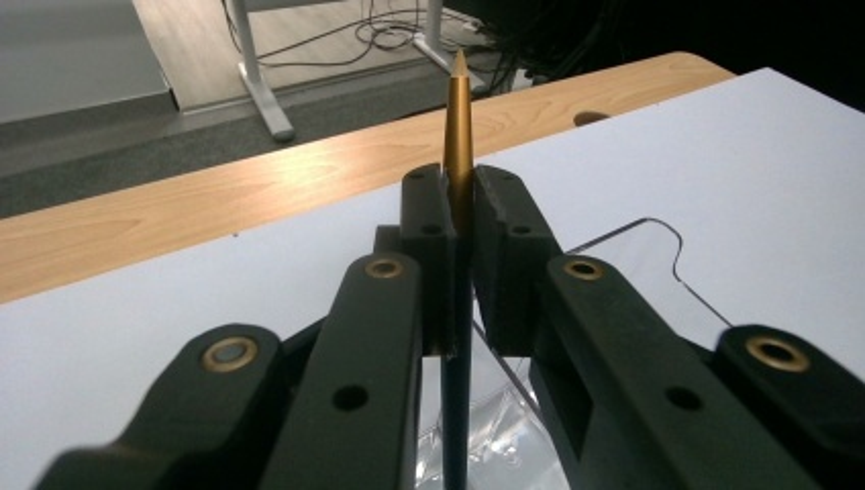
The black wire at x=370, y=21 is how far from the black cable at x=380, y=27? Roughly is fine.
8 centimetres
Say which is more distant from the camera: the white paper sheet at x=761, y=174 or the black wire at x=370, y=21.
the black wire
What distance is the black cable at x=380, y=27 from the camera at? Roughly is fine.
207 centimetres
